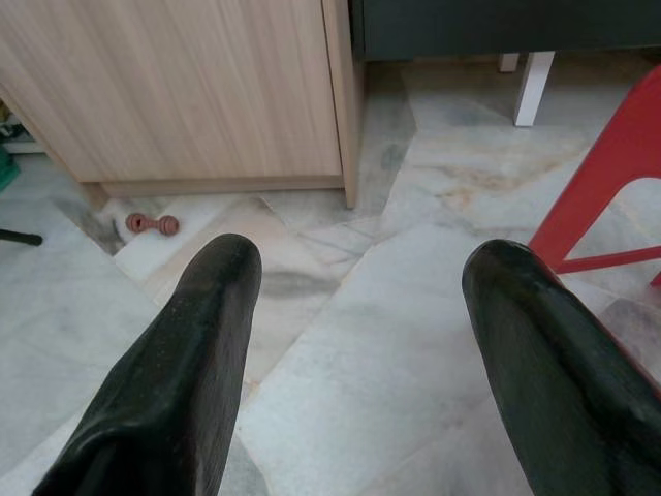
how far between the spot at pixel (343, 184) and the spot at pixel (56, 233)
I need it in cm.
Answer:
Roughly 60.1 cm.
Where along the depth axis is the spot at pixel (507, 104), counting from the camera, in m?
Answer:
Somewhere near 0.987 m.
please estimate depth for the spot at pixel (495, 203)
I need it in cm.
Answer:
That's 80.2 cm.
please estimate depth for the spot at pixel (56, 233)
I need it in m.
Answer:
The depth is 0.865 m.
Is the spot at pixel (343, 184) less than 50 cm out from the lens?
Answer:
No
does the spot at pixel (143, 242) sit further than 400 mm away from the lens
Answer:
Yes
